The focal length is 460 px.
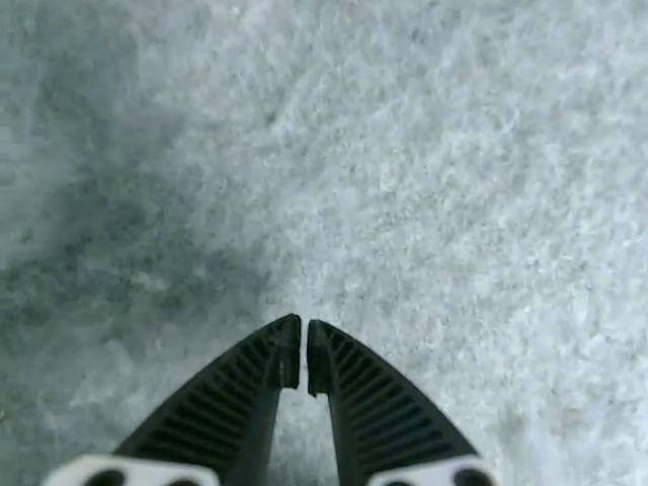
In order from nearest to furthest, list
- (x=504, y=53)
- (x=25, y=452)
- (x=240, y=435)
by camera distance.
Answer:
1. (x=240, y=435)
2. (x=504, y=53)
3. (x=25, y=452)

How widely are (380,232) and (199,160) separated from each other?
0.212 ft

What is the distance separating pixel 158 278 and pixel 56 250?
0.122 ft

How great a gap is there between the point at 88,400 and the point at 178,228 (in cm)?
7.2

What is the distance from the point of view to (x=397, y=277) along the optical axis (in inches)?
6.04

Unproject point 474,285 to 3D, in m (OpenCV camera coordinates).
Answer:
(0.046, 0.014, 0.152)

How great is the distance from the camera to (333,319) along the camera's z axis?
0.157 m

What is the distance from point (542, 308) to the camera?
0.152 metres

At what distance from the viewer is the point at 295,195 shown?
15.2 cm

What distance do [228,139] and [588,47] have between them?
0.380 feet

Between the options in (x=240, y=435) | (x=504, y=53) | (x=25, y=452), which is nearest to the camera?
(x=240, y=435)

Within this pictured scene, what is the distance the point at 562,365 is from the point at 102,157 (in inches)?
6.66

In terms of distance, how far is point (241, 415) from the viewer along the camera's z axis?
9.1 cm

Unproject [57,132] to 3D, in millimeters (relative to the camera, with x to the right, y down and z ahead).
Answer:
(-94, -37, 154)

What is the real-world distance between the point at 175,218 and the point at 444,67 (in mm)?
101

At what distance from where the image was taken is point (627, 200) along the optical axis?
0.473 ft

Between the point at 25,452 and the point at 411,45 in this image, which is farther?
the point at 25,452

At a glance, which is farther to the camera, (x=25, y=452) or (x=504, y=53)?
(x=25, y=452)

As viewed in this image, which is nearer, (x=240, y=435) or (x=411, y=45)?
(x=240, y=435)

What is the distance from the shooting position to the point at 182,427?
8.6 centimetres

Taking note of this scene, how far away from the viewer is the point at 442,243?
151 millimetres

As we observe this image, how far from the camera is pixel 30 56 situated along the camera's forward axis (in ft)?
0.497

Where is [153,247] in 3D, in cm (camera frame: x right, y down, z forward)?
(-6.3, 0.1, 15.7)
